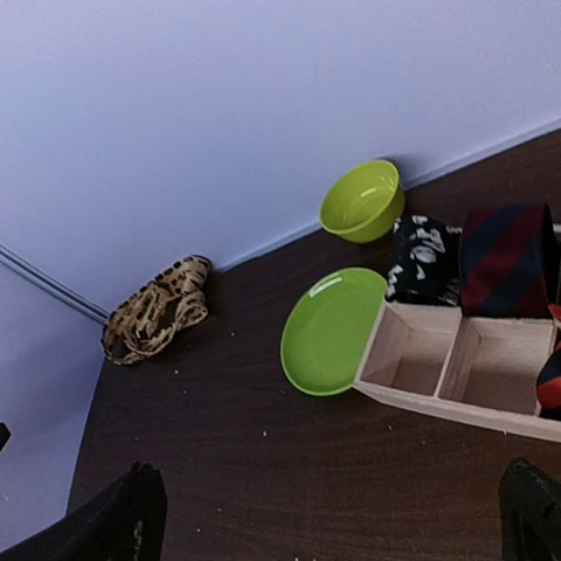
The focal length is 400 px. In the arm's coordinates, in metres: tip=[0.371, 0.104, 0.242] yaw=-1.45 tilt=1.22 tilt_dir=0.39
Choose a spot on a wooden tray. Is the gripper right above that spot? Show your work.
Wooden tray: pixel (493, 411)
Spot straight below the gripper: (512, 517)
Gap right in the image ≈ 0.011 m (measured in the arm's xy plane; from this camera angle, the point appears left of the landing spot)
Gap up in the image ≈ 0.071 m
Image right, in the arm's axes = (cos(yaw), sin(yaw)) = (cos(-1.45), sin(-1.45)) = (0.121, -0.993)
Image up, in the arm's axes = (-sin(yaw), cos(yaw)) = (0.993, 0.121)
Move = gap right × image right + gap up × image up = 0.011 × (0.121, -0.993) + 0.071 × (0.993, 0.121) = (0.072, -0.002) m
Target = tip + move = (0.371, 0.104) + (0.072, -0.002) = (0.443, 0.102) m
Distance to move = √(0.072² + (-0.002)²) = 0.072 m
Lined up (within 0.02 m)? 0.072 ≥ 0.02, so no
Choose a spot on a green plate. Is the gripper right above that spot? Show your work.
Green plate: pixel (327, 330)
Spot straight below the gripper: (512, 517)
Gap right in the image ≈ -0.155 m
Gap up in the image ≈ 0.229 m
Image right, in the arm's axes = (cos(yaw), sin(yaw)) = (cos(-1.45), sin(-1.45)) = (0.121, -0.993)
Image up, in the arm's axes = (-sin(yaw), cos(yaw)) = (0.993, 0.121)
Move = gap right × image right + gap up × image up = -0.155 × (0.121, -0.993) + 0.229 × (0.993, 0.121) = (0.209, 0.182) m
Target = tip + move = (0.371, 0.104) + (0.209, 0.182) = (0.580, 0.286) m
Distance to move = √(0.209² + 0.182²) = 0.277 m
Lined up (within 0.02 m)? 0.277 ≥ 0.02, so no
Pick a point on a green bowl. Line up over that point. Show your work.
Green bowl: pixel (361, 199)
Spot straight below the gripper: (512, 517)
Gap right in the image ≈ -0.083 m
Gap up in the image ≈ 0.388 m
Image right, in the arm's axes = (cos(yaw), sin(yaw)) = (cos(-1.45), sin(-1.45)) = (0.121, -0.993)
Image up, in the arm's axes = (-sin(yaw), cos(yaw)) = (0.993, 0.121)
Move = gap right × image right + gap up × image up = -0.083 × (0.121, -0.993) + 0.388 × (0.993, 0.121) = (0.375, 0.129) m
Target = tip + move = (0.371, 0.104) + (0.375, 0.129) = (0.746, 0.233) m
Distance to move = √(0.375² + 0.129²) = 0.397 m
Lined up before moving (within 0.02 m)? 0.397 ≥ 0.02, so no
